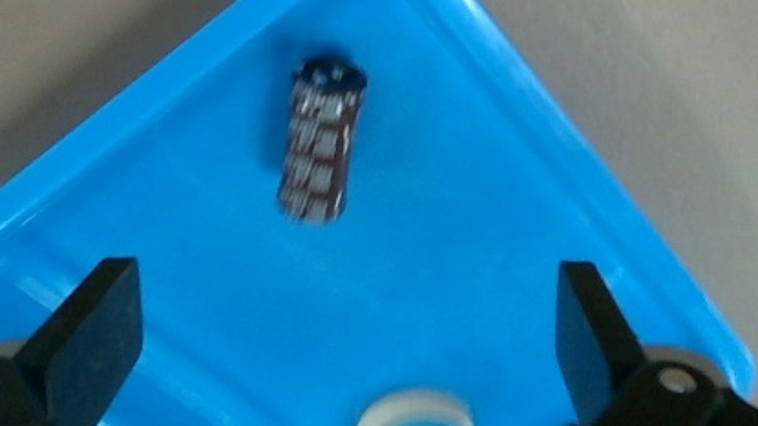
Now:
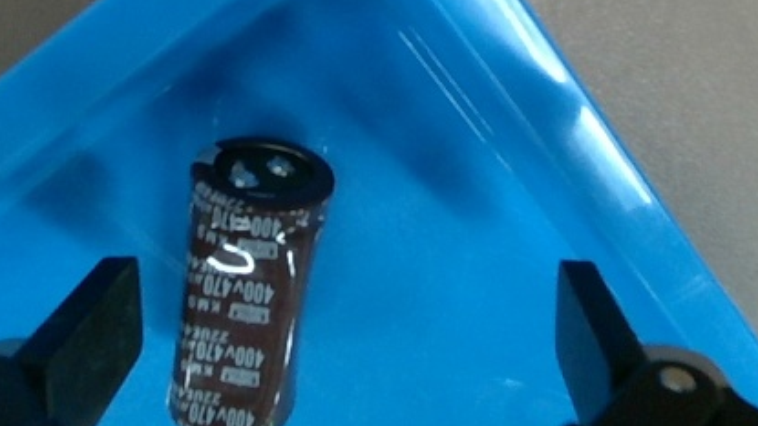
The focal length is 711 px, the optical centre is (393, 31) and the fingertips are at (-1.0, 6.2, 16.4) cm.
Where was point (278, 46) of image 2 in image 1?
[334, 7]
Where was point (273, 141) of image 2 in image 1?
[334, 58]
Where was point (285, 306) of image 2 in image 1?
[343, 148]
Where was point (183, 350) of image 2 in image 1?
[288, 170]
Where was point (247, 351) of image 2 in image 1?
[323, 171]
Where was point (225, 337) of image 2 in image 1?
[311, 163]
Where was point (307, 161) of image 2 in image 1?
[353, 70]
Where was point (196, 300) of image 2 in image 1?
[295, 145]
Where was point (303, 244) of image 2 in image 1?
[351, 115]
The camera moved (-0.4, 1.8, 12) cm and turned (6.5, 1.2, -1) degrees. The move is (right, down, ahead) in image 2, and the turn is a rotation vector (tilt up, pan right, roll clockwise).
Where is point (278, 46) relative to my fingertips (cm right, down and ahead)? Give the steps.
Same point in image 1: (334, 7)
Lens distortion: small
With the camera's turn undone = (334, 7) rotated by (-6.5, -1.2, 1) degrees = (319, 87)
Disparity in x = 319 - 278 = 41 px
Pixels from centre = 319 - 393 = -74 px
Depth = (focal length * move right - pixels from centre * move ahead) / disparity = (711 * (-0.4) - (-74) * 12) / 41 = (-284.4 - (-888)) / 41 = 603.6 / 41 = 14.7 cm
Right of the camera = (x - centre x) * depth / focal length = (278 - 393) * 14.7 / 711 = -2.4 cm
Down from the camera = (y - centre y) * depth / focal length = (46 - 31) * 14.7 / 711 = 0.3 cm
Offset = (right, down, depth) - fingertips = (-2.4, 0.3, 14.7) - (-1.0, 6.2, 16.4) = (-1.4, -5.9, -1.7) cm
Between the fingers? no
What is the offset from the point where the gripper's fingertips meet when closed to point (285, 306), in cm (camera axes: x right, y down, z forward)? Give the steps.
Same point in image 1: (343, 148)
Lens distortion: small
With the camera's turn undone = (343, 148) rotated by (-6.5, -1.2, 1) degrees = (324, 232)
Disparity in y = 232 - 306 = -74 px
Pixels from centre = 232 - 31 = 201 px
Depth = (focal length * move down - pixels from centre * move ahead) / disparity = (711 * 1.8 - 201 * 12) / (-74) = (1279.8 - 2412) / (-74) = -1132.2 / (-74) = 15.3 cm
Right of the camera = (x - centre x) * depth / focal length = (285 - 393) * 15.3 / 711 = -2.3 cm
Down from the camera = (y - centre y) * depth / focal length = (306 - 31) * 15.3 / 711 = 5.9 cm
Offset = (right, down, depth) - fingertips = (-2.3, 5.9, 15.3) - (-1.0, 6.2, 16.4) = (-1.3, -0.3, -1.1) cm
Between the fingers? yes
